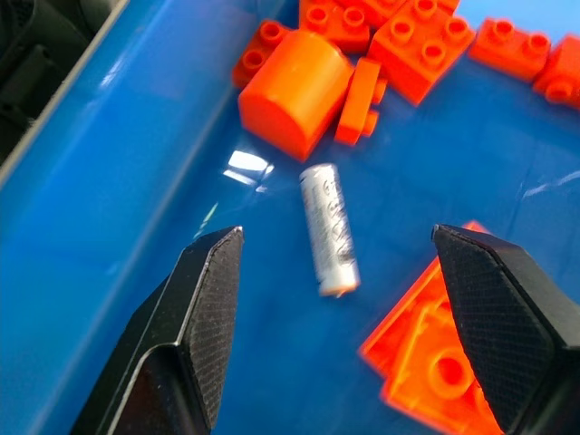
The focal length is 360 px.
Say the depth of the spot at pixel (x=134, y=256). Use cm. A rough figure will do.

13 cm

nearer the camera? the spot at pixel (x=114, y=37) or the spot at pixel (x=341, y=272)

the spot at pixel (x=114, y=37)

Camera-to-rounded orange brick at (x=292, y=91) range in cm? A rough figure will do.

12 cm

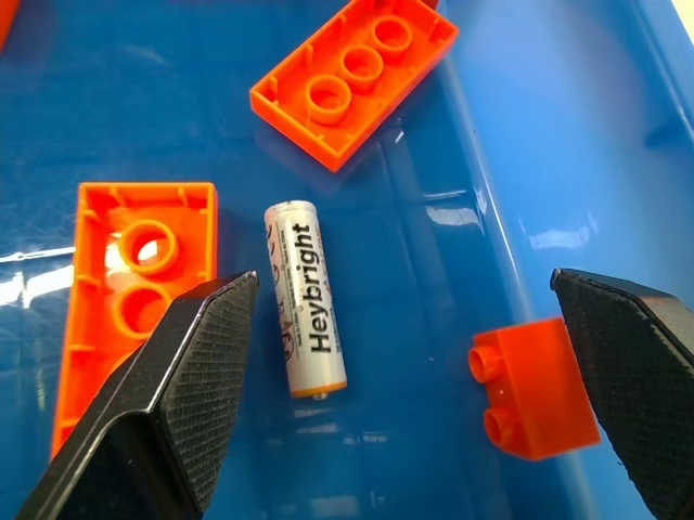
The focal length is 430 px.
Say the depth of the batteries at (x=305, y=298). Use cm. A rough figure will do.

11 cm

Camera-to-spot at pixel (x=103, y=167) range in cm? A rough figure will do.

12 cm

